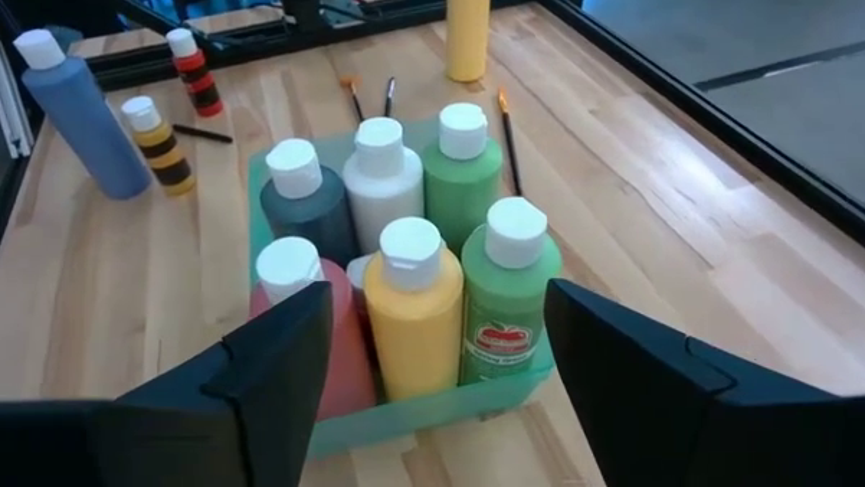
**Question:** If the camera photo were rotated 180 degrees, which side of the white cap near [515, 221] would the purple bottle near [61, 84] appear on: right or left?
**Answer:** right

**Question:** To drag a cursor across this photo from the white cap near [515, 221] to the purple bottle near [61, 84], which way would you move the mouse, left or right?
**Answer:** left

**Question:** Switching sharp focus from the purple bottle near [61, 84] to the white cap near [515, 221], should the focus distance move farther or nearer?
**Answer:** nearer

